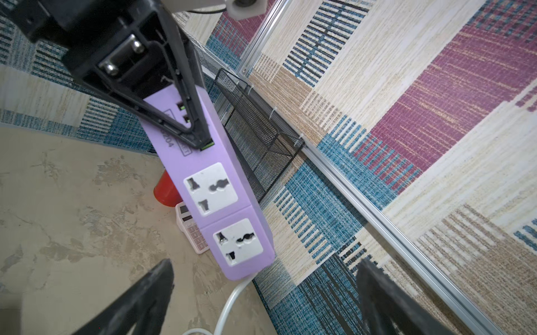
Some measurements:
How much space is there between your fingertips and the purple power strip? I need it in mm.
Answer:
The fingertips are 69mm from the purple power strip.
